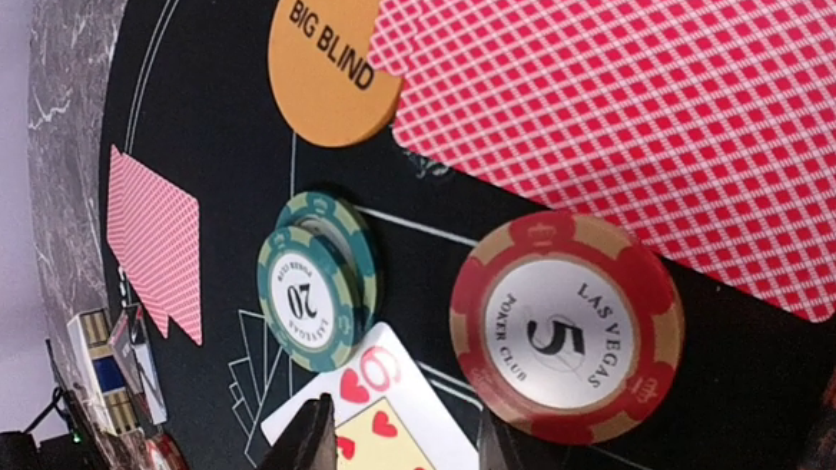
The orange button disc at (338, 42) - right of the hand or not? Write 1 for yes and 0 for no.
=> 0
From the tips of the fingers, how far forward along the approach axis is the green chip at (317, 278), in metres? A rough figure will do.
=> 0.03 metres
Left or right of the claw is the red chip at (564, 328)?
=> Right
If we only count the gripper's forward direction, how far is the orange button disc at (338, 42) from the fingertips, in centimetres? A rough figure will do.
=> 5 centimetres
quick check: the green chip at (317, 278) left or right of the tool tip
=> Left
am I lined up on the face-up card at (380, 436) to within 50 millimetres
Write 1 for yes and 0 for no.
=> 1
